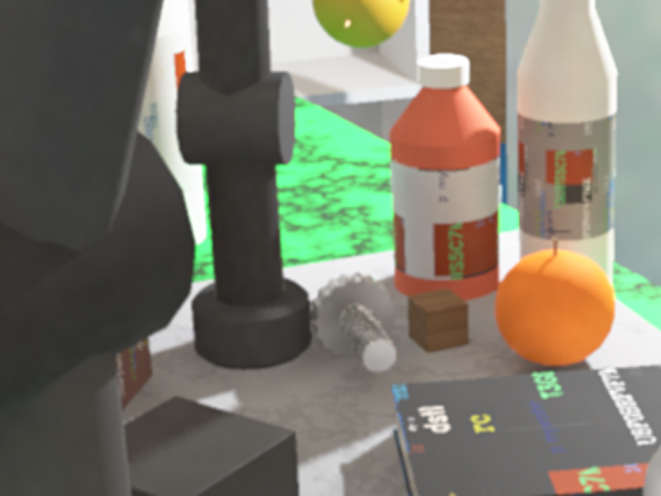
the bottle at [445, 188] camera range ... 0.943 m
depth at the box at [206, 482] ... 0.684 m
distance between the box at [206, 482] and the bottle at [445, 188] ... 0.319 m
